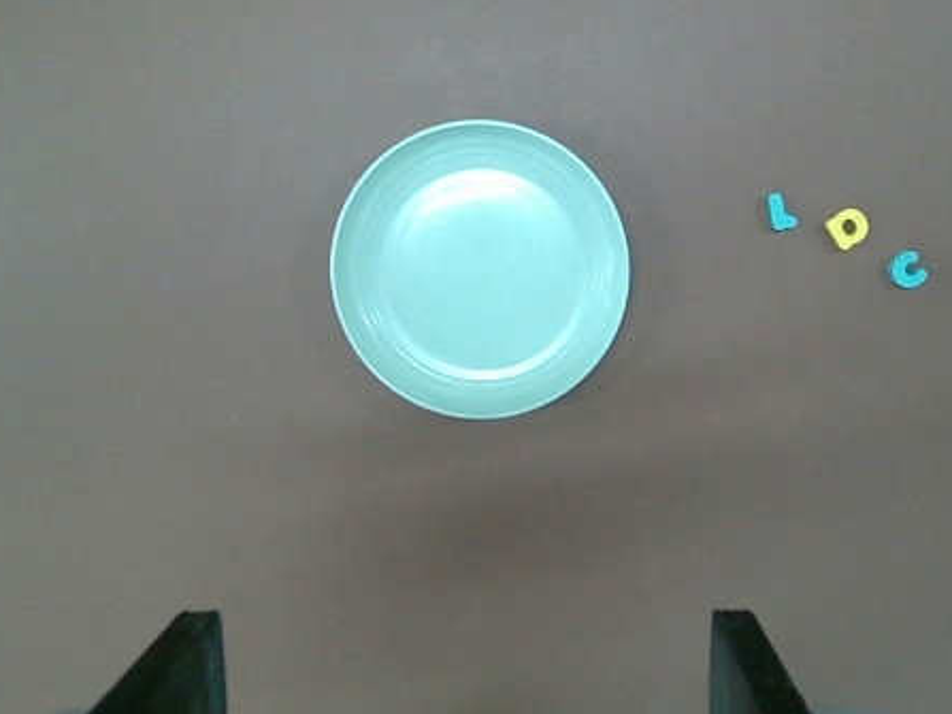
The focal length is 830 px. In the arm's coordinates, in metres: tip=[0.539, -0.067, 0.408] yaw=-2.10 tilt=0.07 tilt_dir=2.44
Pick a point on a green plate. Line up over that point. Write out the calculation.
Green plate: at (480, 248)
Spot straight below the gripper: (513, 316)
Offset right in the picture ~ -0.022 m
Offset up in the picture ~ 0.047 m
Picture right, in the arm's axes = (cos(yaw), sin(yaw)) = (cos(-2.10), sin(-2.10)) = (-0.505, -0.863)
Picture up, in the arm's axes = (-sin(yaw), cos(yaw)) = (0.863, -0.505)
Move = offset right * picture right + offset up * picture up = -0.022 * (-0.505, -0.863) + 0.047 * (0.863, -0.505) = (0.052, -0.005) m
Goal = tip + move = (0.539, -0.067) + (0.052, -0.005) = (0.591, -0.072) m
Distance to move = sqrt(0.052**2 + (-0.005)**2) = 0.052 m
Lined up before moving (within 0.02 m)? 0.052 >= 0.02, so no
